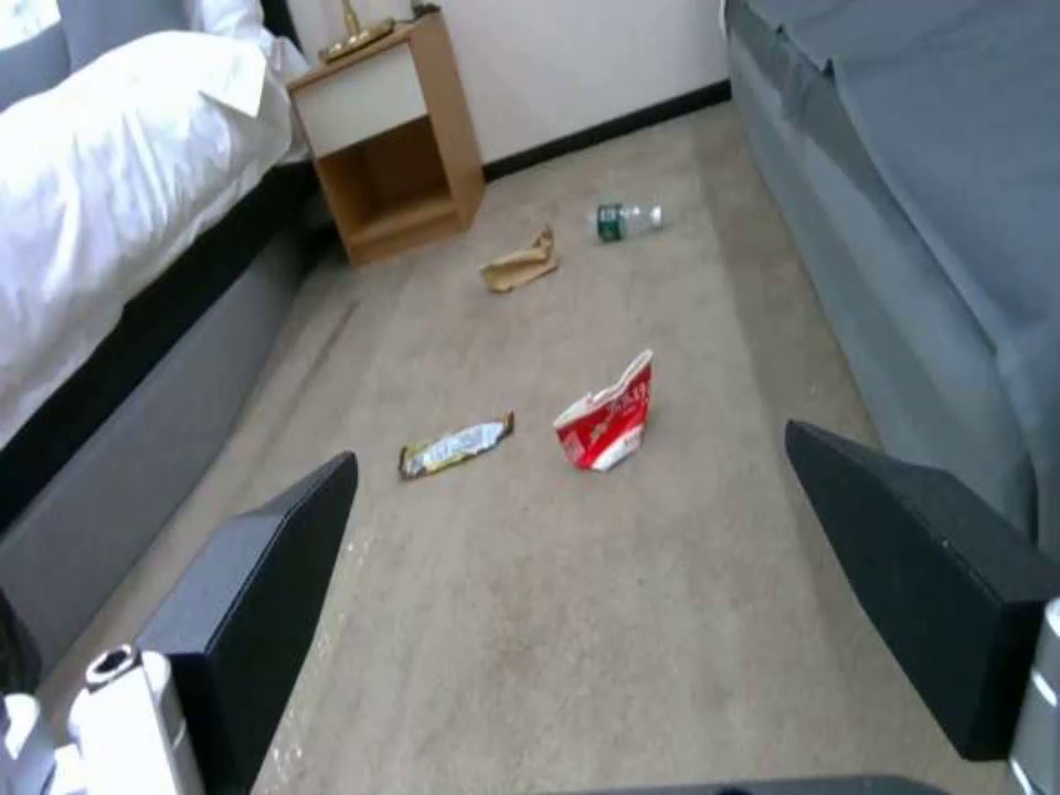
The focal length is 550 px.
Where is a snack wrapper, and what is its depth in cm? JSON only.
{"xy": [602, 428], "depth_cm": 78.3}
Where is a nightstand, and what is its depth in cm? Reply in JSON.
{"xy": [384, 119], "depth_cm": 149.5}
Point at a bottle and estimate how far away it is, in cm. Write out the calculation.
Position in the image: (616, 222)
Edges: (590, 222), (663, 222)
Span in pixels = 663 - 590 = 73 px
Real span ≈ 16.6 cm
Depth = focal length · real span / span in pixels = 550 · 16.6 / 73 = 125.1 cm
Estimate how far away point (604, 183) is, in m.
1.528
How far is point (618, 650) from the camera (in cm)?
59.2
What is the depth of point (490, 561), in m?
0.735
